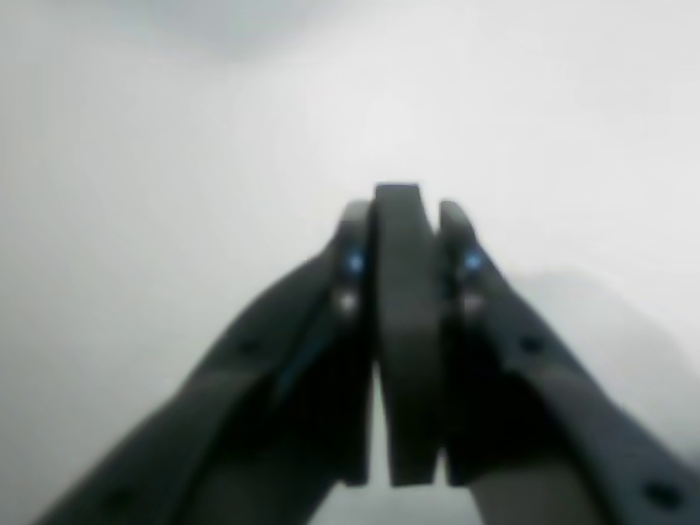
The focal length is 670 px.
**how far away is the point at (6, 388) from the camera in this shot
(Unit: cm) Leave out the unit.**
19.8

**What is the distance between the camera and the point at (525, 73), in cm? Leave out the unit.**
14.6

**Estimate how far from the lens the point at (478, 30) is. (Unit: cm) Leave out the unit.**
15.0

**Tell me how far into the scene the point at (3, 496) sits, measured from the camera. (Unit: cm) Leave out the unit.**
19.5

**What's the 3D distance the point at (525, 73) to the point at (3, 496), in cm? Leave out the unit.**
18.1

**Give me the depth of the point at (189, 89). (Unit: cm) Leave out the unit.**
18.1

**How far does the point at (189, 89) sit from the point at (423, 128), in cm? Leave out the unit.**
6.6

**Which is nearer to the camera, would you say: the point at (44, 351) or the point at (423, 128)?**
point at (423, 128)

